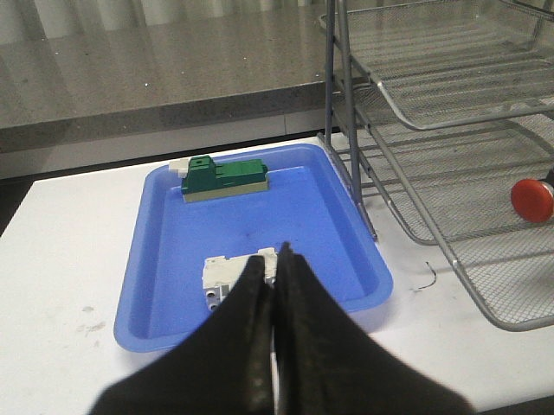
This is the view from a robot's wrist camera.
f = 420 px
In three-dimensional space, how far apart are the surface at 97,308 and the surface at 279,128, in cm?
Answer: Approximately 40.2 cm.
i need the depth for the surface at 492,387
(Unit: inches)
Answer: Approximately 13.1 in.
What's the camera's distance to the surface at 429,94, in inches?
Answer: Approximately 17.1 in.
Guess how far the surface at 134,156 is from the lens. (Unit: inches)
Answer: Approximately 27.9 in.
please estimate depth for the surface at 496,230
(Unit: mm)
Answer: Approximately 423 mm.
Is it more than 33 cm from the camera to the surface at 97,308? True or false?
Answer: True.
